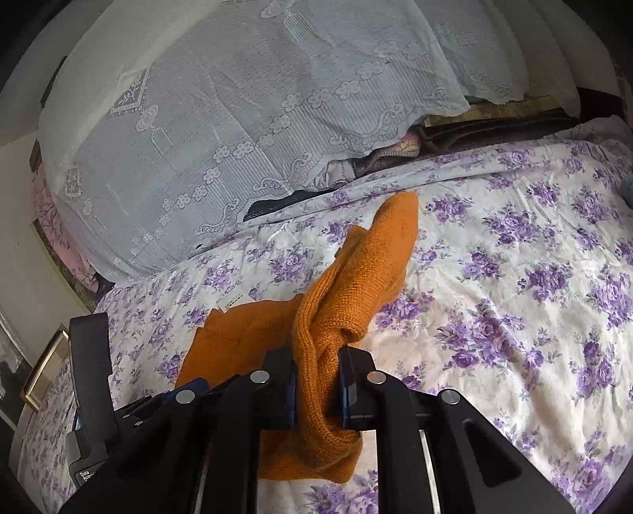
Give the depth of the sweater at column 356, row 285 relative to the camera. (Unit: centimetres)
About 11.1 cm from the camera.
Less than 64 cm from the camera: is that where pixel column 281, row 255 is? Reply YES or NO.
YES
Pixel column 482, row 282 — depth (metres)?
The camera is 0.197 m from pixel column 482, row 282.
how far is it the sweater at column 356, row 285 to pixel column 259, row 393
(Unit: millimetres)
About 64 mm apart.
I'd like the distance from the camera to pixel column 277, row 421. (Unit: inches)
2.5 in from the camera.
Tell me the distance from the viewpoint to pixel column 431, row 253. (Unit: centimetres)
The depth is 25.8 cm.
